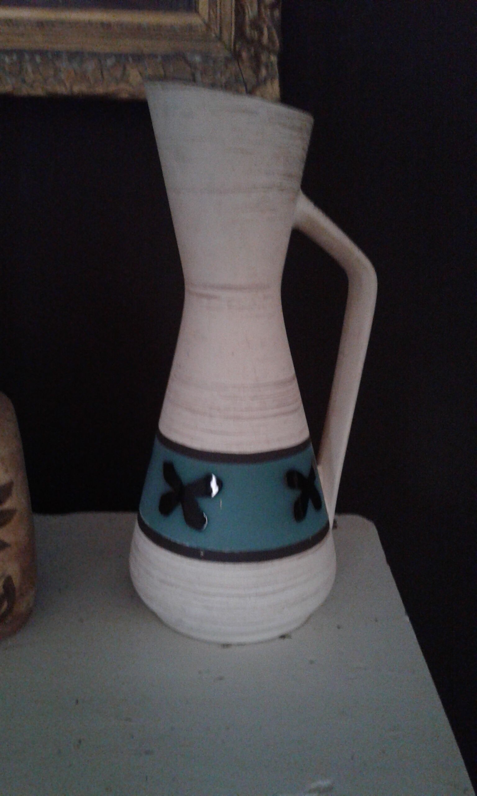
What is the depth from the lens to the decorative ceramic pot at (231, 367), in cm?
39.7
